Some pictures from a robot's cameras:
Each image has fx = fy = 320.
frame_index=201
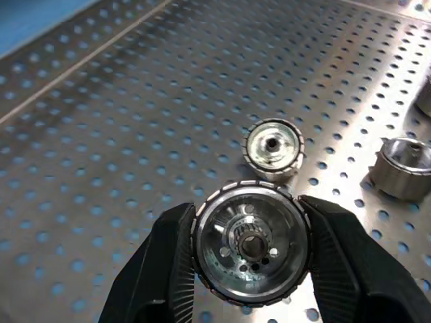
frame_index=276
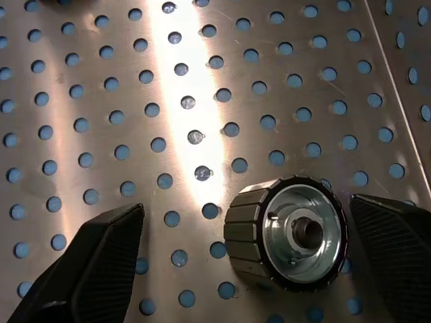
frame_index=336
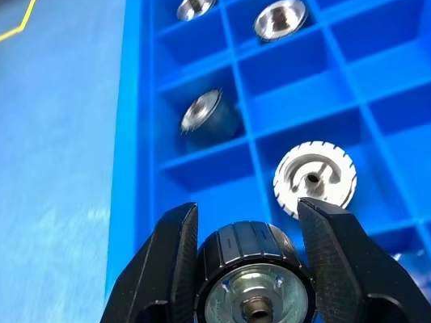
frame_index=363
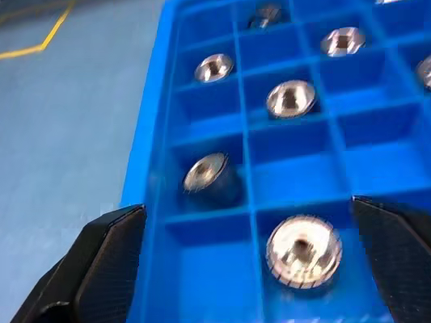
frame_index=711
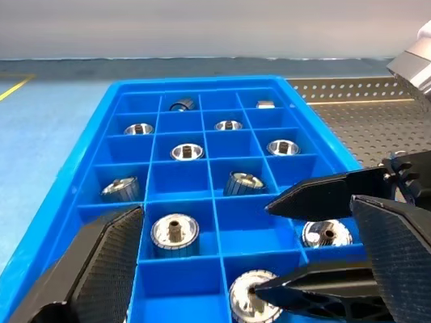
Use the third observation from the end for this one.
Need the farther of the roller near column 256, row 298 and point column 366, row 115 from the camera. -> Point column 366, row 115.
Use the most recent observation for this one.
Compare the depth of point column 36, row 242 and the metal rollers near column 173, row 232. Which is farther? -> The metal rollers near column 173, row 232.
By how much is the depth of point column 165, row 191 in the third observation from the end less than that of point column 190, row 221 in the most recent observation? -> 0.072 meters.
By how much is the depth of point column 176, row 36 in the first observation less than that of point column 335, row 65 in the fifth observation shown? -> 0.373 meters.
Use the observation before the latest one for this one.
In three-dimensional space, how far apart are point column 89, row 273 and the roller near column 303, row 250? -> 0.117 meters.
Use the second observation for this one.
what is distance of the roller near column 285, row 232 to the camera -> 0.088 meters.
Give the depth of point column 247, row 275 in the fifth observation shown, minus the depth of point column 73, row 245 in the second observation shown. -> 0.127 meters.
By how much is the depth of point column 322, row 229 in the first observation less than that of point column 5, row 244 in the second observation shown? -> 0.031 meters.
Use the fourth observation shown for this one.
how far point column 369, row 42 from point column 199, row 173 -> 0.156 meters.
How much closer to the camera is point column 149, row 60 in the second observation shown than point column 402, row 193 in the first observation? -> 0.071 meters.
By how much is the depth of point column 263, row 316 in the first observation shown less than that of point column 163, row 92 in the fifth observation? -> 0.229 meters.
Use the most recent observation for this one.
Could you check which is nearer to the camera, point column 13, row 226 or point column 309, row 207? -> Point column 309, row 207.
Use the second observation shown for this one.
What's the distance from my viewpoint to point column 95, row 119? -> 0.123 meters.
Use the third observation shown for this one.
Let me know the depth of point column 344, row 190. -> 0.144 meters.
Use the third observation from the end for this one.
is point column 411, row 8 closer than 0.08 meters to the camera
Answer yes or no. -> No.
